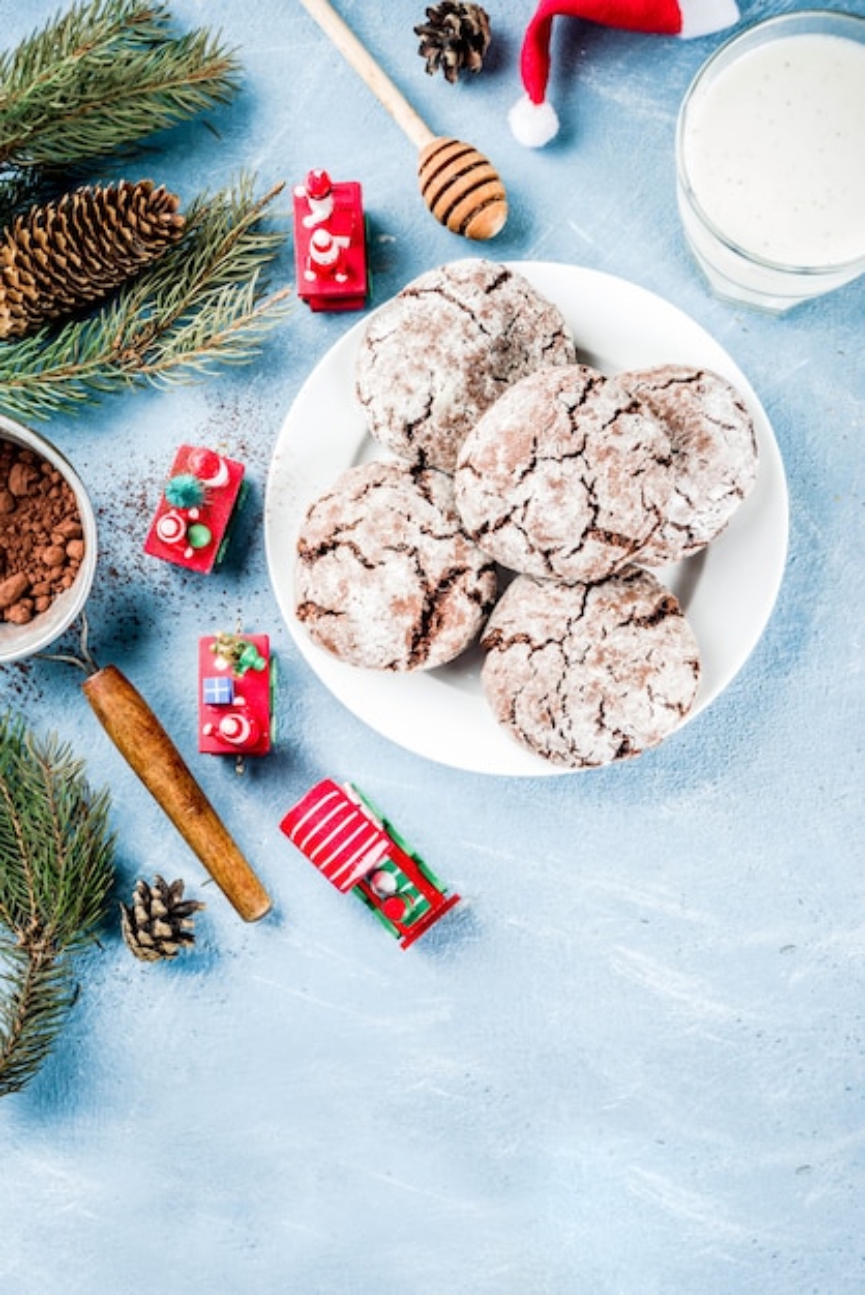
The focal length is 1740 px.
**Is the small pine cone at (158, 919) in excess of 120 cm from the lens?
a. No
b. Yes**
a. No

**So how far is the chocolate crinkle cookie at (452, 354) from the wooden handle at (174, 787)?
a. 20.6 cm
b. 31.7 cm**
a. 20.6 cm

**What's the depth to the white plate?
a. 67.0 cm
b. 36.7 cm
c. 122.3 cm
d. 223.1 cm**
a. 67.0 cm

**Which is closer to where the photo was taken from, the spot at pixel (193, 787) or the spot at pixel (520, 427)?
a. the spot at pixel (520, 427)
b. the spot at pixel (193, 787)**
a. the spot at pixel (520, 427)

